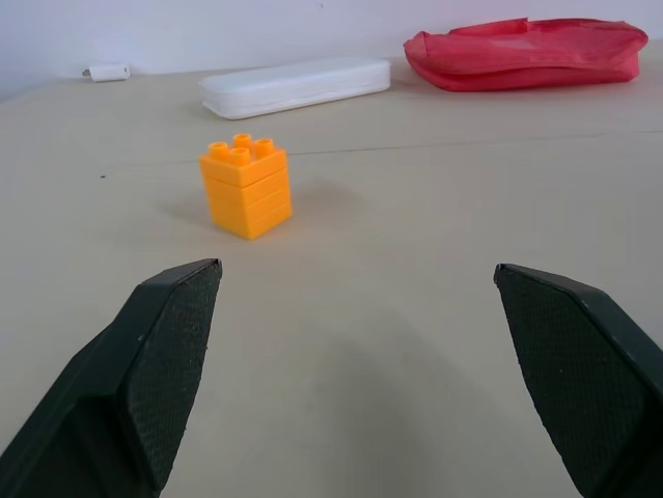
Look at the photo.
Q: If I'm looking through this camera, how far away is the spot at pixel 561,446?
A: About 7.1 cm.
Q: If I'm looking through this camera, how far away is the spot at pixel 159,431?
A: About 6.5 cm.
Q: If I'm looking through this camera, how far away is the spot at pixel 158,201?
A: About 24.7 cm.
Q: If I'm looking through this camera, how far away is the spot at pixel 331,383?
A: About 12.4 cm.
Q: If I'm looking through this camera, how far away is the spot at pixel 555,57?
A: About 39.6 cm.
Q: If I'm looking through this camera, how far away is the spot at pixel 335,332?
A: About 14.2 cm.
